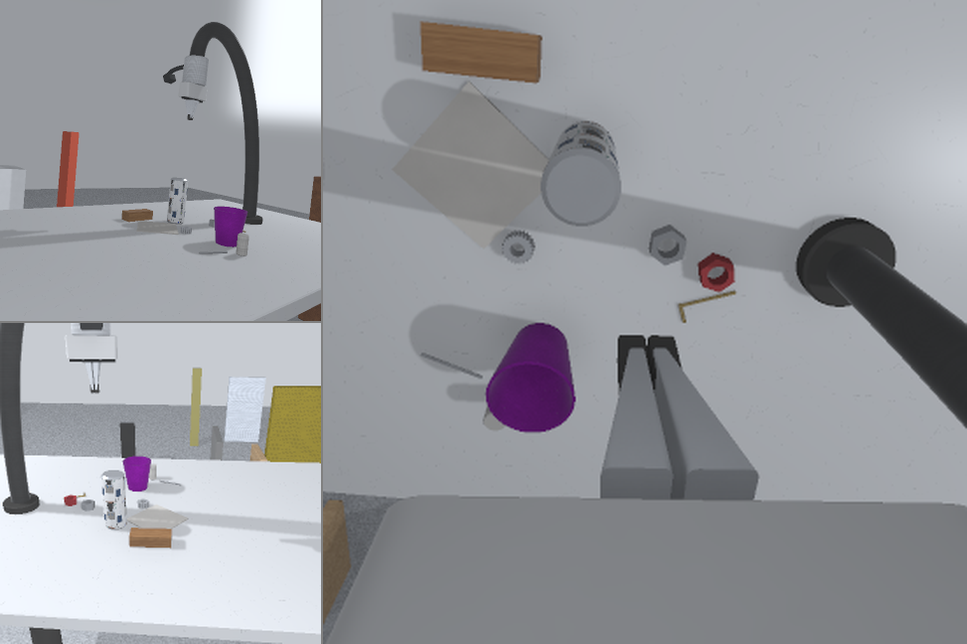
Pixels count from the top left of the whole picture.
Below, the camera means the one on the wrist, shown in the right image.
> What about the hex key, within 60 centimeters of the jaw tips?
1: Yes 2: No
1: Yes
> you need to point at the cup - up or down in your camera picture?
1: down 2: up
1: down
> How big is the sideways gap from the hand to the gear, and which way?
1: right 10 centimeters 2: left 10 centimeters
2: left 10 centimeters
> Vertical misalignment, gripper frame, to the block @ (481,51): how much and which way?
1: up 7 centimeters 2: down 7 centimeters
1: up 7 centimeters
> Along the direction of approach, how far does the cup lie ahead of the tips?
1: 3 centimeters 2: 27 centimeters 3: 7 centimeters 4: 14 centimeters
2: 27 centimeters
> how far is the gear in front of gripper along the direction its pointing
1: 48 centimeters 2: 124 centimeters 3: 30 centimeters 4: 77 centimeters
3: 30 centimeters
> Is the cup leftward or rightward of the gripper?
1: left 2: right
1: left
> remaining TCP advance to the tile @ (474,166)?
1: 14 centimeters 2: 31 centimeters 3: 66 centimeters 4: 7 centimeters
2: 31 centimeters
